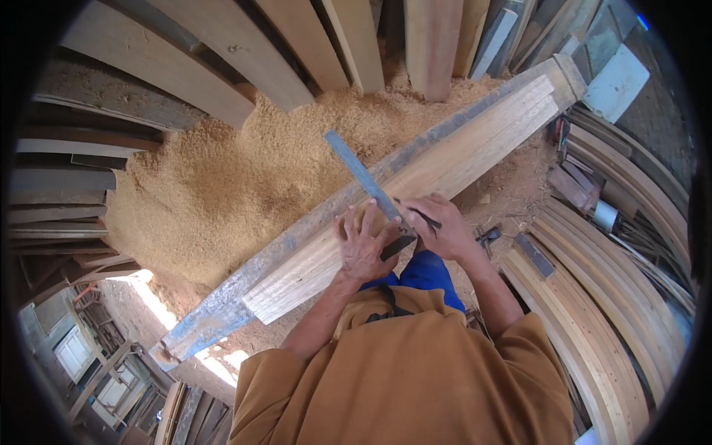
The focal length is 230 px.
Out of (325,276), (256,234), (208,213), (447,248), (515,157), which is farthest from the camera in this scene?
(515,157)

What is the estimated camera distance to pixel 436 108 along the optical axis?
0.867 metres

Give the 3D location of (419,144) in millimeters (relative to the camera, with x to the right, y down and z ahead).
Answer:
(164, -211, 550)

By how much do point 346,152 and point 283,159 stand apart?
0.429 metres

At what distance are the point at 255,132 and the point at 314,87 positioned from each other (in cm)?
26.7

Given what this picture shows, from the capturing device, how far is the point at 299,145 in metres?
0.793

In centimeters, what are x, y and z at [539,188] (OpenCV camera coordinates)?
(116.7, -23.9, 109.3)

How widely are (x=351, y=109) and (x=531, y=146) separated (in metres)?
1.078

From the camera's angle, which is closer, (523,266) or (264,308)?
(264,308)

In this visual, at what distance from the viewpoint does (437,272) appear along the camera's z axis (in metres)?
0.692

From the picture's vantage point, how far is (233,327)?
72.6cm

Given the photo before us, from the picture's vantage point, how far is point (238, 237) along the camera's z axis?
778mm

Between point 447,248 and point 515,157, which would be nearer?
point 447,248

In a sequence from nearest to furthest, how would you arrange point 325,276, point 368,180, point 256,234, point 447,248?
point 447,248 < point 368,180 < point 325,276 < point 256,234

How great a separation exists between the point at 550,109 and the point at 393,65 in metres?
0.724

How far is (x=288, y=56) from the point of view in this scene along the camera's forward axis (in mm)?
513

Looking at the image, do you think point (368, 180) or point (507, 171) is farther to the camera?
point (507, 171)

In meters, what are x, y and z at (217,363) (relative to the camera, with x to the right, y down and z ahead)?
(-1.490, 1.472, 1.781)

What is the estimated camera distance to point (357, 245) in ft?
1.573

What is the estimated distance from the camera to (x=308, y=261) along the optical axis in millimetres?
530

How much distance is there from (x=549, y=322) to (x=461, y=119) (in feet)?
3.748

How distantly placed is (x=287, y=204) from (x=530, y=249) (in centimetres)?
135.9

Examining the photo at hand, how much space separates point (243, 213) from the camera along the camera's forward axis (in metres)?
0.742
